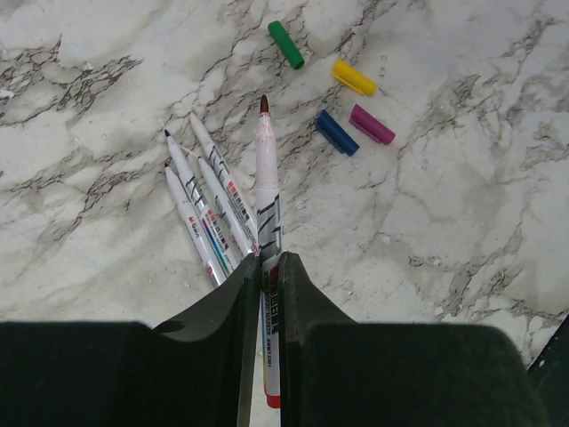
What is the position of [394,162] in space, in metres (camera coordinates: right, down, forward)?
(0.089, -0.046, 0.290)

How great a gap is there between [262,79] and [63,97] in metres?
0.145

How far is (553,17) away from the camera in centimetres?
38.1

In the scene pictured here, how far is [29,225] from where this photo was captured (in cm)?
21.8

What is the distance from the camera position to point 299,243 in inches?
10.04

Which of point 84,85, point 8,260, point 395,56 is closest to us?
point 8,260

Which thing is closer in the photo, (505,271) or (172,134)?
(172,134)

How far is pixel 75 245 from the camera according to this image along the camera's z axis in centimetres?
22.2

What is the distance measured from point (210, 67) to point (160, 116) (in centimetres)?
5.8

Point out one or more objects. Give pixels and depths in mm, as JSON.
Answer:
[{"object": "green cap", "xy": [286, 44], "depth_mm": 283}, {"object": "white pen", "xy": [267, 205], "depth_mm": 146}]

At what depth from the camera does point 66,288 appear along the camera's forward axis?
0.705 ft

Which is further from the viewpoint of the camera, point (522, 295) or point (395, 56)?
point (395, 56)

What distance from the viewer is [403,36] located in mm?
326

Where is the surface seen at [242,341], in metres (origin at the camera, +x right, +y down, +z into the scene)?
(-0.012, 0.031, 0.088)

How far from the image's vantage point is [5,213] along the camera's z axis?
21.7 centimetres

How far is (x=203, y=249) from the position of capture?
0.231 metres

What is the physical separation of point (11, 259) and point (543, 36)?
52.1 centimetres

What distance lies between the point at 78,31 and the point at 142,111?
0.079m
